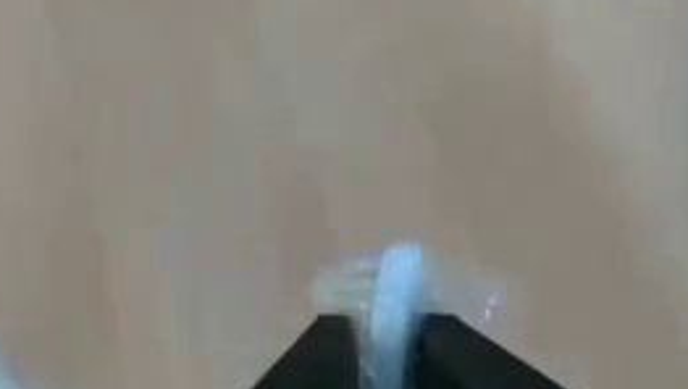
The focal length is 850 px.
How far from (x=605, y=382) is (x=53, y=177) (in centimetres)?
16.4

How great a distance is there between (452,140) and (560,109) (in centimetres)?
3.1

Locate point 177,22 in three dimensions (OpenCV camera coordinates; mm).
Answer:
(-55, -56, 274)

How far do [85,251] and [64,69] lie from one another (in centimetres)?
6.7

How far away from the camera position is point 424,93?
0.818 feet

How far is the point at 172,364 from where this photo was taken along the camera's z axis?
21.8 centimetres

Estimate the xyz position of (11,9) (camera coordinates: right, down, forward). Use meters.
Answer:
(-0.114, -0.064, 0.285)

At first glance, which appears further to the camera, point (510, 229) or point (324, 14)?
point (324, 14)

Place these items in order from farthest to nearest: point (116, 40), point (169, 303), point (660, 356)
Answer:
1. point (116, 40)
2. point (169, 303)
3. point (660, 356)

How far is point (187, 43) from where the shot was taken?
269 mm

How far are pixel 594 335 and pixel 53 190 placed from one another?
156 millimetres

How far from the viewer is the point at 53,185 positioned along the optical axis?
249mm

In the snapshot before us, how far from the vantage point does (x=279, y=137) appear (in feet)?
0.812

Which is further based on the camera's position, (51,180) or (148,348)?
(51,180)

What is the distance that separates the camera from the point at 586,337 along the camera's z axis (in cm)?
21.0

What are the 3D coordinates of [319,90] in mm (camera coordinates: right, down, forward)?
(-8, -31, 254)

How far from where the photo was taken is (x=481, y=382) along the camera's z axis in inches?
3.28

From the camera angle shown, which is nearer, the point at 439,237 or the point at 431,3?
the point at 439,237

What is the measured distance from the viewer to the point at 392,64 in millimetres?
256

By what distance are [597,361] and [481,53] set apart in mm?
96

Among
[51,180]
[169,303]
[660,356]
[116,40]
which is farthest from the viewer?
[116,40]

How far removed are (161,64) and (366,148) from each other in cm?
7.4

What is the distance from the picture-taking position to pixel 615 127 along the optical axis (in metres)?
0.237
